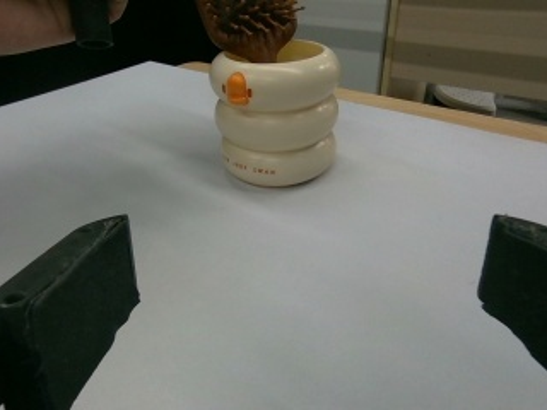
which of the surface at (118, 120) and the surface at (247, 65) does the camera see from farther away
surface at (118, 120)
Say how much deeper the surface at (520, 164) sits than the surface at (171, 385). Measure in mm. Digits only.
148
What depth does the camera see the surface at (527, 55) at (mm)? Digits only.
1169
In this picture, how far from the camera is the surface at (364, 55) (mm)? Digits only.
1457
